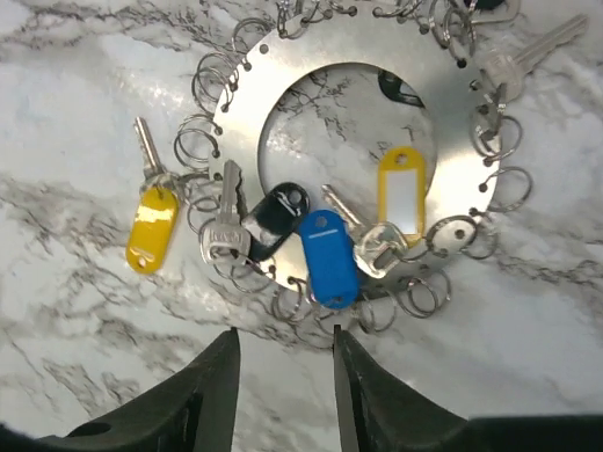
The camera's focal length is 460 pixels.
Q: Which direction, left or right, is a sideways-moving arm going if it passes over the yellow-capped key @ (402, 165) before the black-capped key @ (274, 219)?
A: left
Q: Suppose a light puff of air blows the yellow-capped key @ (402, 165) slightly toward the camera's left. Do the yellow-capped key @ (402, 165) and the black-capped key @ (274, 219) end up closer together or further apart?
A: closer together
